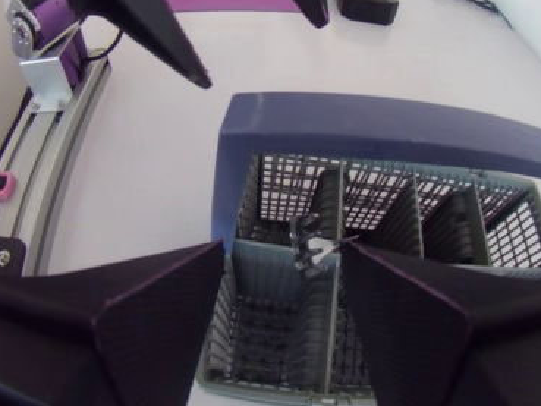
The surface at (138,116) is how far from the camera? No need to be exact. 36 centimeters.
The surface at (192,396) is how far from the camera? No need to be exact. 22 centimeters.
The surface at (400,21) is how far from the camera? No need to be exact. 53 centimeters.
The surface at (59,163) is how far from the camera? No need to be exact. 28 centimeters.
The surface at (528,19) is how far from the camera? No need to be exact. 55 centimeters.
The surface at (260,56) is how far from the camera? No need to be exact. 43 centimeters.
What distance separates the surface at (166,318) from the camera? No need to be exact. 8 centimeters.
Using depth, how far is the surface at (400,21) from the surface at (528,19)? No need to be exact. 41 centimeters.
